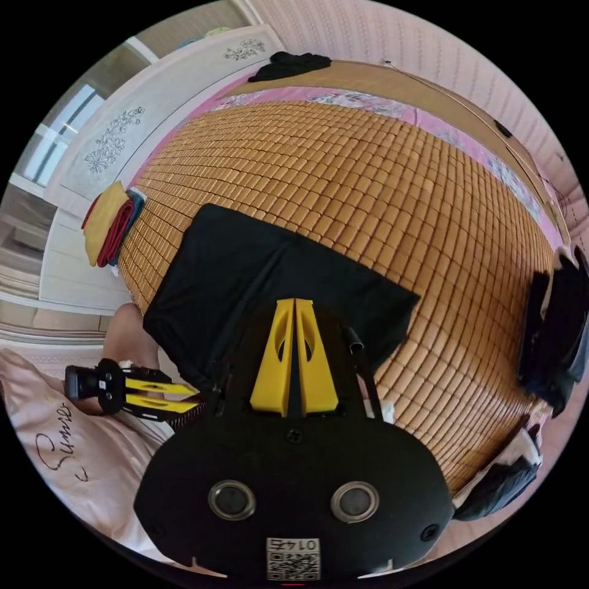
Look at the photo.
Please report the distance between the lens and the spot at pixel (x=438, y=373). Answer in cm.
18.6 cm

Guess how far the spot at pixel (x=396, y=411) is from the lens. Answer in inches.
7.6 in

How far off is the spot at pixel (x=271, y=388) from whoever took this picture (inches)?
2.5 in

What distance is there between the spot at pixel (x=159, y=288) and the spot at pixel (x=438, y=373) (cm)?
53.9 cm

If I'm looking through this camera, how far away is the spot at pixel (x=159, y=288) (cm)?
30.9 cm

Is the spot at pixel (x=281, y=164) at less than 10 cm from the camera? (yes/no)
no

